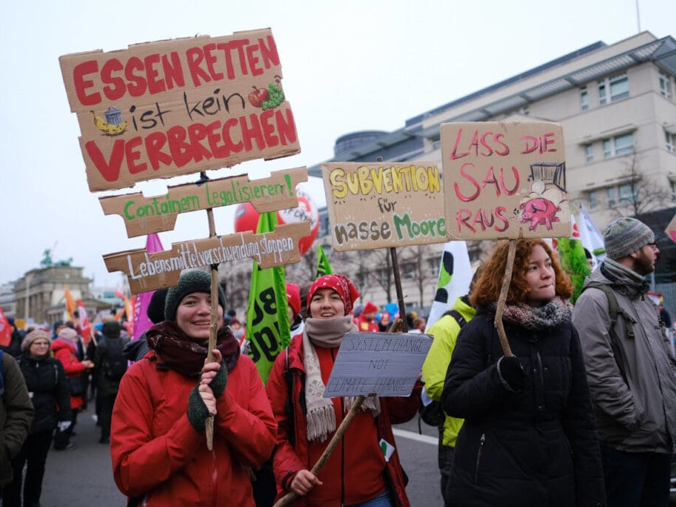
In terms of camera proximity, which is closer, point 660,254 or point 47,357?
point 47,357

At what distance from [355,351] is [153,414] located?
969mm

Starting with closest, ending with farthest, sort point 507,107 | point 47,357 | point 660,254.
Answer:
point 47,357
point 660,254
point 507,107

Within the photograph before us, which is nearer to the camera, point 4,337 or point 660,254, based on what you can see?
point 4,337

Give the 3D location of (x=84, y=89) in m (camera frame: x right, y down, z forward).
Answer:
(-1.21, -0.78, 2.66)

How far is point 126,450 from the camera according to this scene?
233 cm

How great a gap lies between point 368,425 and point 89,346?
1095cm

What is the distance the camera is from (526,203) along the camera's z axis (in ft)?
9.70

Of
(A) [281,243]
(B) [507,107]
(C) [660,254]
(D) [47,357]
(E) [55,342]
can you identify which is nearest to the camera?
(A) [281,243]

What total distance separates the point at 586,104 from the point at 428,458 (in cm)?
3779

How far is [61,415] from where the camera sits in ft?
21.3

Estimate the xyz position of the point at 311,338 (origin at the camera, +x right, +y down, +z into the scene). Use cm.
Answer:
(-15, 48, 313)

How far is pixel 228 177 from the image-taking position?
2735mm

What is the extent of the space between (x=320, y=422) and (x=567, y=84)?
41.5 m

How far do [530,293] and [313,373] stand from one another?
1.18 metres

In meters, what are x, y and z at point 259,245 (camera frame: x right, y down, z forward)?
(-0.39, -0.04, 2.76)

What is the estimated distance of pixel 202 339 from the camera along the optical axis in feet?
8.62

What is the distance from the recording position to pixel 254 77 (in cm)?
284

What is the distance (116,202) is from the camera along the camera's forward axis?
263 cm

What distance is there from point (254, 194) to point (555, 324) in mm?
1561

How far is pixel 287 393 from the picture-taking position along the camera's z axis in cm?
300

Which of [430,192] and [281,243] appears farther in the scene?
[430,192]

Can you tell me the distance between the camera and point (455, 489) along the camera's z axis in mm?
2599
